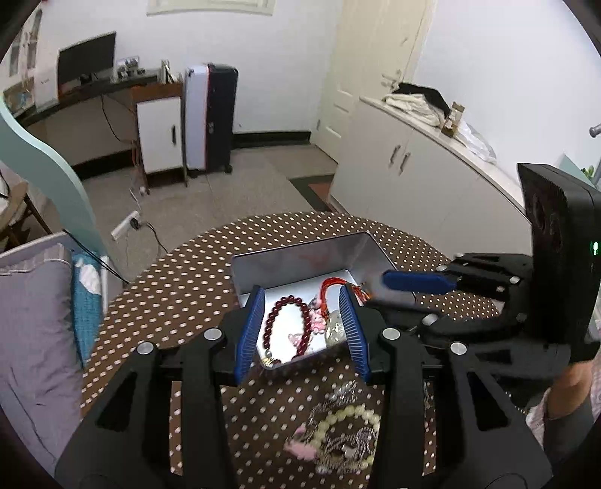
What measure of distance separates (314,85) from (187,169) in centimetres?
145.1

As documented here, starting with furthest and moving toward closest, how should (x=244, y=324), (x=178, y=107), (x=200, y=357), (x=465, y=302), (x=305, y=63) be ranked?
(x=305, y=63), (x=178, y=107), (x=465, y=302), (x=244, y=324), (x=200, y=357)

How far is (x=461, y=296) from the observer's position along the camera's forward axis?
0.906 feet

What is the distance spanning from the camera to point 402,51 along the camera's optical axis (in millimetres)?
1155

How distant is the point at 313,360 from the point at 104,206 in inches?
65.25

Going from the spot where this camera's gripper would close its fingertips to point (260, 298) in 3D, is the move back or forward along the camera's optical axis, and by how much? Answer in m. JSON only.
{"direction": "back", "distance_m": 0.022}

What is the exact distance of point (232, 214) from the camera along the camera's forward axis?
4.365 feet

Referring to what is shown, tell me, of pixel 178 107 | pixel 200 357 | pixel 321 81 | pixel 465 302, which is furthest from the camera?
pixel 321 81

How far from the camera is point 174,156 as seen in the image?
48.64 inches

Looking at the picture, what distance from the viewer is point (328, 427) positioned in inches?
5.65

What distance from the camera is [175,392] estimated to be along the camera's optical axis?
138 mm

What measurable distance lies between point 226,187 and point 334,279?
1.42 meters

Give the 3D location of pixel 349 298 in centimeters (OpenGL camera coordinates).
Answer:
(2.2, -3.0, -10.3)

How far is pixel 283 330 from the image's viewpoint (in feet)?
0.68

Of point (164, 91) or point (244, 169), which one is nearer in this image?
point (164, 91)

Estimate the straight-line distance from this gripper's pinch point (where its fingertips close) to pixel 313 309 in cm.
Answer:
10.5

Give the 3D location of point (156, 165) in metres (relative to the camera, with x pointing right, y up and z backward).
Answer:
(-0.904, 0.416, -1.203)

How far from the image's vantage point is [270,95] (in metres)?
1.84

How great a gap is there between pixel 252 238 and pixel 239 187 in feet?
4.40

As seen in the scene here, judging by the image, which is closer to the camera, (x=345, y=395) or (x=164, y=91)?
(x=345, y=395)

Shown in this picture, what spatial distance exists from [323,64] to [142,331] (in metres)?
2.40

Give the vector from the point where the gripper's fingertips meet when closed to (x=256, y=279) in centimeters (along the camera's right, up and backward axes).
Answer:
(-4.2, -0.9, -8.1)

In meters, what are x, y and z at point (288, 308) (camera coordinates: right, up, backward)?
(-0.014, -0.076, -0.224)

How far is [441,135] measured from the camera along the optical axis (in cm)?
89.1

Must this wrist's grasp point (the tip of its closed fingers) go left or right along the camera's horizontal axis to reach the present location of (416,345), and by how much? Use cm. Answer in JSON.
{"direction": "right", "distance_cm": 3.9}

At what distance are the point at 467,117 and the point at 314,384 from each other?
1.49 m

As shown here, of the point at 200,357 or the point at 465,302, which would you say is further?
the point at 465,302
